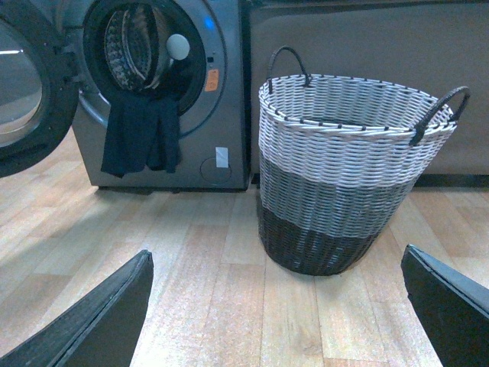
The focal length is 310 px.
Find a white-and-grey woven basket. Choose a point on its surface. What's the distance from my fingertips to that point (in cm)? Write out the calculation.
Where the fingertips would meet: pixel (268, 255), depth ≈ 10.0 cm
White-and-grey woven basket: pixel (344, 169), depth ≈ 61.3 cm
Forward = object depth - fingertip depth = 61.3 - 10.0 = 51.3 cm
Right of the fingertips ≈ 19.2 cm
Down from the fingertips ≈ -5.9 cm
Total distance = √(forward² + right² + down²) = √(51.3² + 19.2² + (-5.9)²) = 55.1 cm
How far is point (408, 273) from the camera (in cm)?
9.8
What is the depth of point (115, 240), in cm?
95.6
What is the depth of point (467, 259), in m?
0.848
